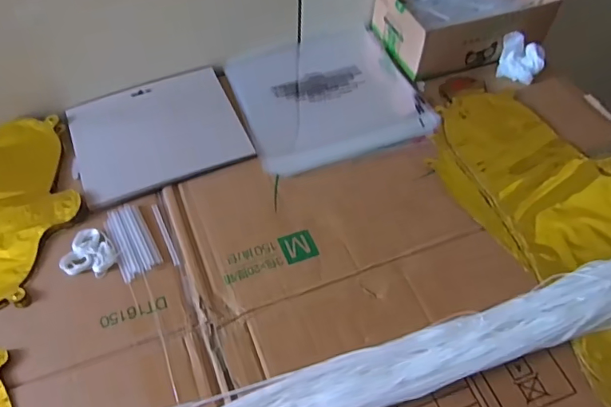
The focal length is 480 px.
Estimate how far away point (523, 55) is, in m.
0.558
